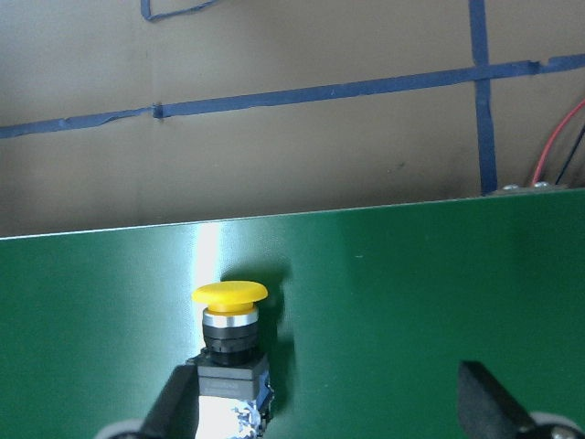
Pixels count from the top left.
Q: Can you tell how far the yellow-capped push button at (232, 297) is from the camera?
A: Around 22.3 centimetres.
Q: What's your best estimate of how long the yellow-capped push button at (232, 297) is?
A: Around 3.9 centimetres.
